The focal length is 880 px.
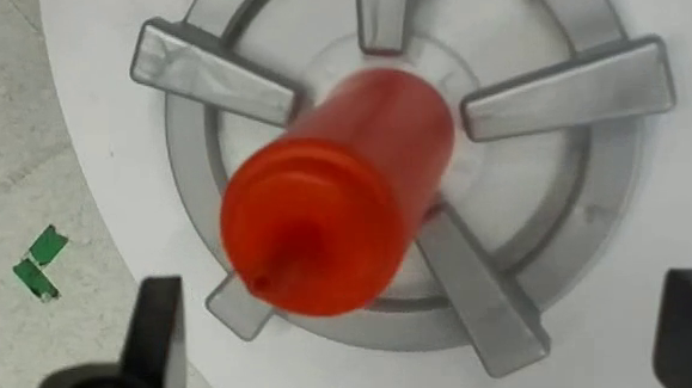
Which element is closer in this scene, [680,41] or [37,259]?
[680,41]

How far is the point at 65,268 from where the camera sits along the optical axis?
803 millimetres

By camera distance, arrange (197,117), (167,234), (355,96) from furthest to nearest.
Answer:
(167,234) > (197,117) > (355,96)

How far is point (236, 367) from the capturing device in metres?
0.28

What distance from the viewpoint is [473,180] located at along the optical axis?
24.4 centimetres

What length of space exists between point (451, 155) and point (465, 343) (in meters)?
0.06

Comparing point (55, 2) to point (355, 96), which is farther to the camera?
point (55, 2)

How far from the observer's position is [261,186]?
15.6 cm

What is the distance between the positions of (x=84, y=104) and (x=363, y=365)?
0.397 ft

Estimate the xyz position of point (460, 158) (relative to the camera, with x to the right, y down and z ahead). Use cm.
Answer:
(3.1, -1.0, 24.2)

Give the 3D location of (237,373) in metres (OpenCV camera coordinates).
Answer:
(-0.036, 0.059, 0.285)

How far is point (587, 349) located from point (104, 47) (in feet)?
0.56

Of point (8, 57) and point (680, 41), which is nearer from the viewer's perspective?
point (680, 41)

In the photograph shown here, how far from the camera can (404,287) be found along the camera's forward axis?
25.7 centimetres

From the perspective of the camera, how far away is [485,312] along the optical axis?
237mm

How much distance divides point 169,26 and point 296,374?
11.6 centimetres

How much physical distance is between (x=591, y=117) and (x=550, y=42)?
1.02 inches

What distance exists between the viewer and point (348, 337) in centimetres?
26.3

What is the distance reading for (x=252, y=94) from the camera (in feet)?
0.77

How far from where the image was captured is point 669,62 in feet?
0.76

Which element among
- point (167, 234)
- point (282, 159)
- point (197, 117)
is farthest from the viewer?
point (167, 234)

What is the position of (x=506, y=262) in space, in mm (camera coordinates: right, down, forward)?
(44, 19, 248)

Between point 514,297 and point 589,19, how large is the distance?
0.244ft
